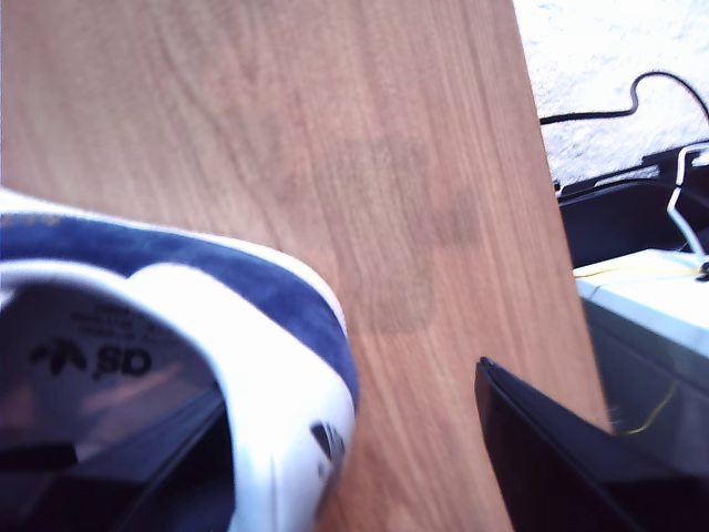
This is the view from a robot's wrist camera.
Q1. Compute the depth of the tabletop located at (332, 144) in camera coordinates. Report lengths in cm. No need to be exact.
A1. That's 18 cm.

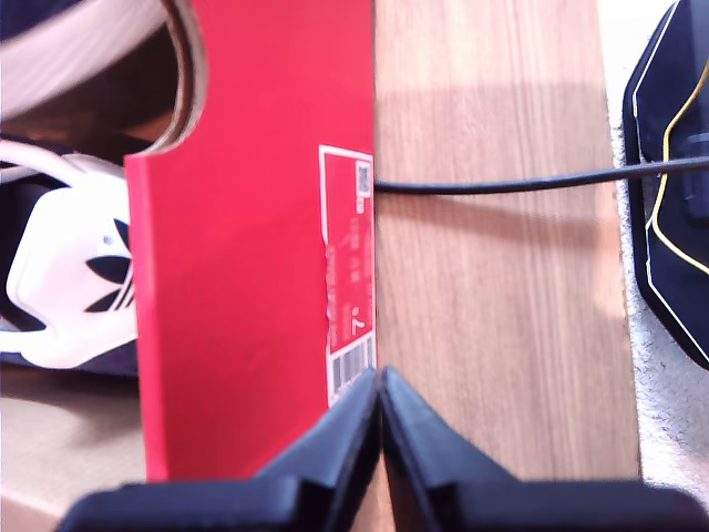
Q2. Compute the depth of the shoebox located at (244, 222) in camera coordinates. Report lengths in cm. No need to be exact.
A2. That's 12 cm.

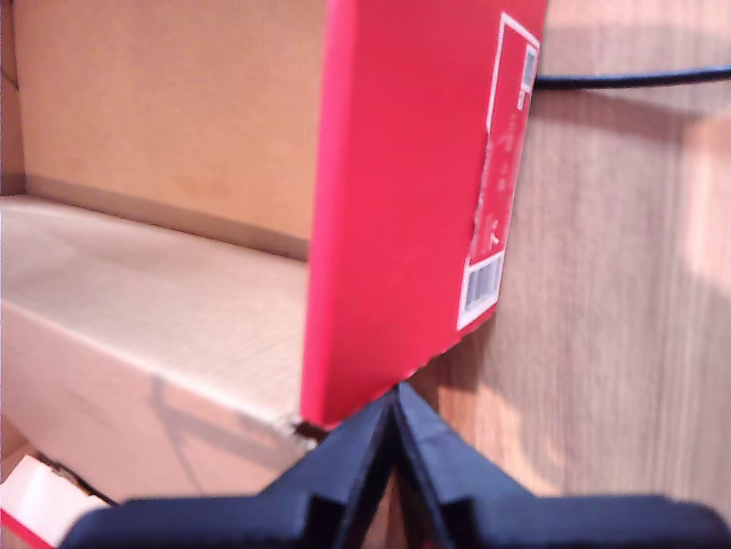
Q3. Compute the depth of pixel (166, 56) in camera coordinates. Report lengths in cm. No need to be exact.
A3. That's 25 cm.

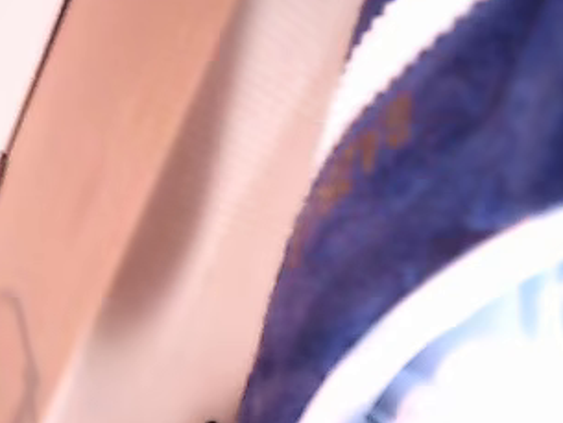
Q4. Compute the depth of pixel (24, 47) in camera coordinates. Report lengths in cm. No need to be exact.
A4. That's 43 cm.

